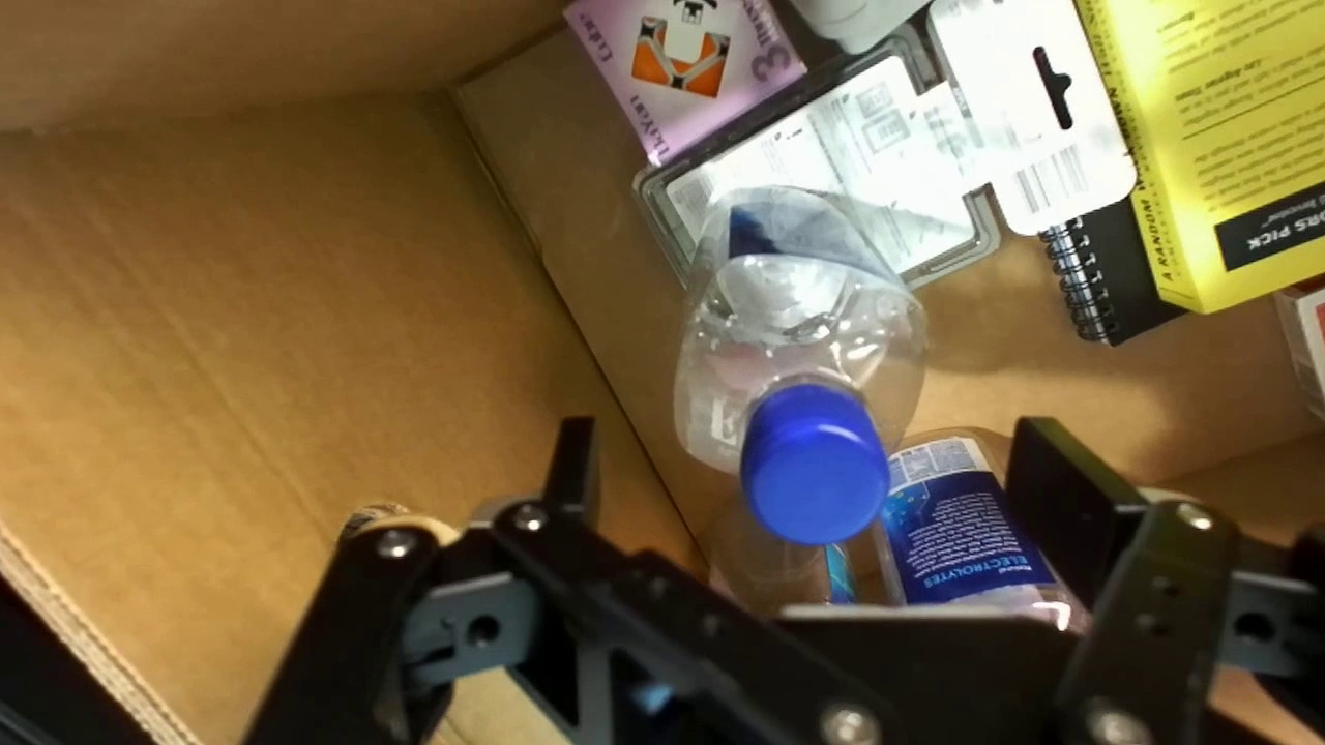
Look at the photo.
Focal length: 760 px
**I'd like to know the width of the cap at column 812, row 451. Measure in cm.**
2.9

